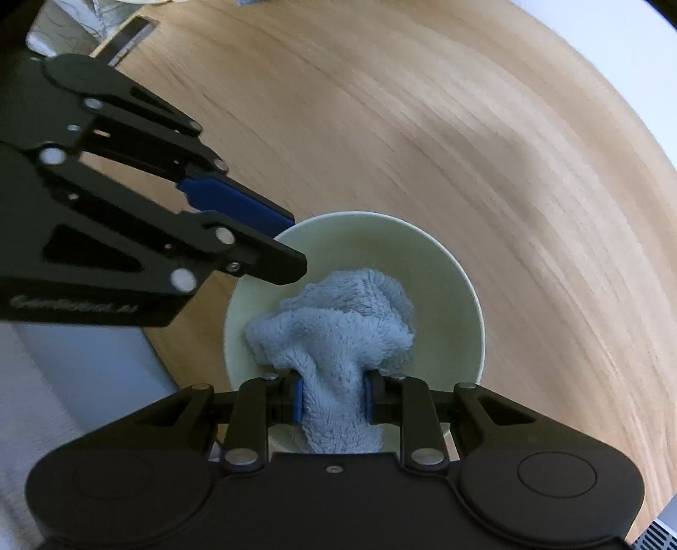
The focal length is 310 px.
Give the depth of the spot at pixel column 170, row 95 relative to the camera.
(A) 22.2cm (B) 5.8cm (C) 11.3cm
(A)
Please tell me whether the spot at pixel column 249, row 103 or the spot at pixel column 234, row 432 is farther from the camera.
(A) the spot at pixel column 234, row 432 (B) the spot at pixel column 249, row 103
(B)
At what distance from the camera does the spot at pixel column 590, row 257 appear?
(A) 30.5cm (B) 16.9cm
(B)
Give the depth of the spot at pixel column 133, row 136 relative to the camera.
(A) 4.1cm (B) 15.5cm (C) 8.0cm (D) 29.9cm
(C)
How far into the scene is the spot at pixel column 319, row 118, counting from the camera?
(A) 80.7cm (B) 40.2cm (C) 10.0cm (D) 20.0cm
(D)
